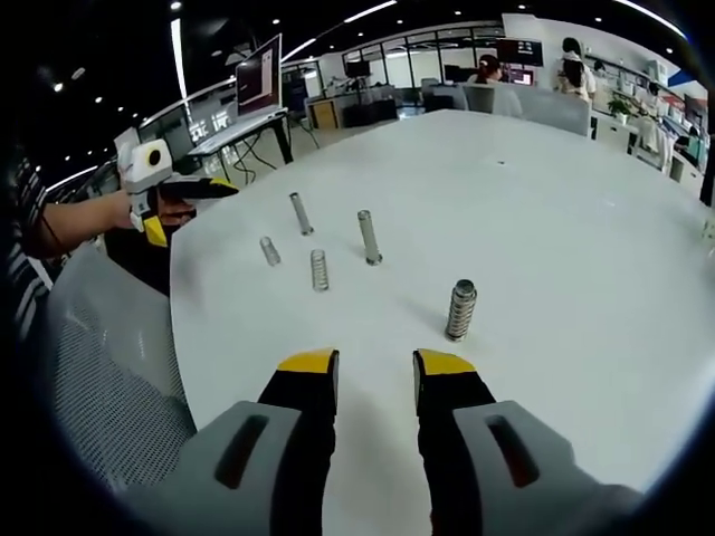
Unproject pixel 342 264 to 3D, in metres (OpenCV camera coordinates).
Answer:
(-0.028, 0.008, 0.265)

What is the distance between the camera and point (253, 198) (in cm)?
50.6

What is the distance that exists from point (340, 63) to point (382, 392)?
21.079 feet

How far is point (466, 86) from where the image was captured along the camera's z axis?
145.0cm

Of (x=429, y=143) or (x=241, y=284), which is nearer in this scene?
(x=241, y=284)

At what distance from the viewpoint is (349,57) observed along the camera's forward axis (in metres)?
4.23

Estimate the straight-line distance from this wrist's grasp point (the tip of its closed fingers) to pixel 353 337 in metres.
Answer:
0.07

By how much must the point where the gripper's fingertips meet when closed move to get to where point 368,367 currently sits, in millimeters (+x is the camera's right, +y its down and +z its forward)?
(-3, 22, 39)

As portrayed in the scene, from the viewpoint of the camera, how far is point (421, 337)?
0.18 metres

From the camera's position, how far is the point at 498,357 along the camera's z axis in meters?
0.15

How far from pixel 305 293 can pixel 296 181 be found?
1.259ft

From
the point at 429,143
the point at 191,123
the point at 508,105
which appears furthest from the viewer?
the point at 191,123

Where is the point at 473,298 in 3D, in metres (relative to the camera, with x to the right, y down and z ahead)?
(0.066, 0.026, 0.136)

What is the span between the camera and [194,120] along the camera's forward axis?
3.46 metres

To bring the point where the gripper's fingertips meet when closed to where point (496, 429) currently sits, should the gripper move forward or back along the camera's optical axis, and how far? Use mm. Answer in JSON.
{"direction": "back", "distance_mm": 77}

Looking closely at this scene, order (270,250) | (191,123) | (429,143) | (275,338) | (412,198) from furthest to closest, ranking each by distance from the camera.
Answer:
(191,123) > (429,143) > (412,198) > (270,250) > (275,338)

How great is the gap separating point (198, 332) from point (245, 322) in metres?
0.07

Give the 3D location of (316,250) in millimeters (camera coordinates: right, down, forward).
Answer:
(-62, -8, 288)

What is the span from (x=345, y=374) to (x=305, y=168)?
575 mm

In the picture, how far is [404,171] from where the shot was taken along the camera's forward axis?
0.47m

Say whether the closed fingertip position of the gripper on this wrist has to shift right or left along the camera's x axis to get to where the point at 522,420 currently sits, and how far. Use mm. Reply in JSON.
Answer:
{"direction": "right", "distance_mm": 42}

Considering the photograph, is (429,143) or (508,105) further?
(508,105)

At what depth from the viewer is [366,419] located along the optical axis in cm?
13.2

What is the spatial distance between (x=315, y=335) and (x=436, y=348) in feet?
0.33

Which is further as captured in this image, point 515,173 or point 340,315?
point 515,173

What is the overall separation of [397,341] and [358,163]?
48.3cm

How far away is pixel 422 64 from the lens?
153.26 inches
